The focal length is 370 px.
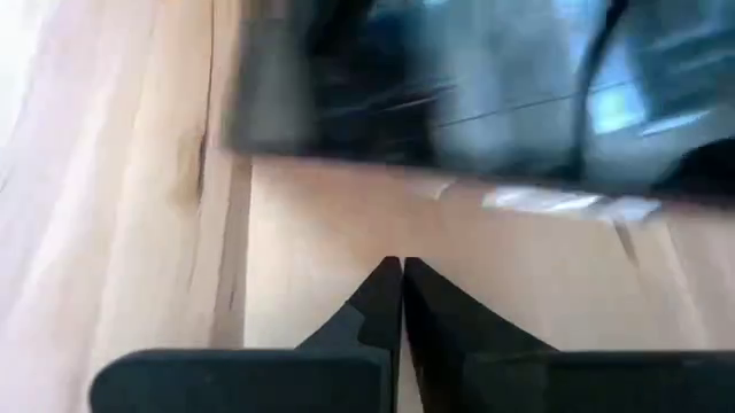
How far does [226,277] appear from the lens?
0.124 metres

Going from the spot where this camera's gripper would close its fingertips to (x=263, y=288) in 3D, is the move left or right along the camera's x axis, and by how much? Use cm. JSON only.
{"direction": "left", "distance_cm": 4.5}

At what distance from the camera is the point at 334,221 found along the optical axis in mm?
130

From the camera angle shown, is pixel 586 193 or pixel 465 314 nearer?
pixel 465 314

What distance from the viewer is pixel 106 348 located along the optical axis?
11.5cm

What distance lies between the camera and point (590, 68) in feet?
0.475

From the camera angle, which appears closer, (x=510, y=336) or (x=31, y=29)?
(x=510, y=336)

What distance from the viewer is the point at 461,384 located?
6.1cm

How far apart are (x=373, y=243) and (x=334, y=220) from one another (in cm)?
1.6

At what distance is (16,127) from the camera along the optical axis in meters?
0.140

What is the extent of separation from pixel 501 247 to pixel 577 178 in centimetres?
3.9

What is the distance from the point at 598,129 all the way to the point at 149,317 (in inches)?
6.72

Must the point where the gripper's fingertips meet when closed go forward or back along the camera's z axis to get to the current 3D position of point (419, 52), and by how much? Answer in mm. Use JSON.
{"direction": "forward", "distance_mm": 36}

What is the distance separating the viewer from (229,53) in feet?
0.504

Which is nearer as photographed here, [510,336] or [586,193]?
[510,336]

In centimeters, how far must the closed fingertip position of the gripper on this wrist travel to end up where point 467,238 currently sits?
3.1

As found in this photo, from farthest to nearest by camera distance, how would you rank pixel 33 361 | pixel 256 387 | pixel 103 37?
pixel 103 37 > pixel 33 361 > pixel 256 387

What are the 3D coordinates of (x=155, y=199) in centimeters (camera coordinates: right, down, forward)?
(-7.7, -0.4, 13.2)

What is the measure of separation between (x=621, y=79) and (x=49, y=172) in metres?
0.218

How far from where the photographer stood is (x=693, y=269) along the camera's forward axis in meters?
0.125

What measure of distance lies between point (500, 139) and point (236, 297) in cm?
10.8

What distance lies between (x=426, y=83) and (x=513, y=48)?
39mm

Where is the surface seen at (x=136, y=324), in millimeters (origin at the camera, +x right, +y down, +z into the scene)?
(-75, 36, 117)

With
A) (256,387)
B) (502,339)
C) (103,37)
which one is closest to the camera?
(256,387)

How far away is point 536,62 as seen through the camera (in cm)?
14.6

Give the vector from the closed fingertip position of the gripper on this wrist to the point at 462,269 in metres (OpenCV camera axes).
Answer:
(0.020, 0.000, 0.014)

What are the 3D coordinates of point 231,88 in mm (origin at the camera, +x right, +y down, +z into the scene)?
(-56, -49, 148)
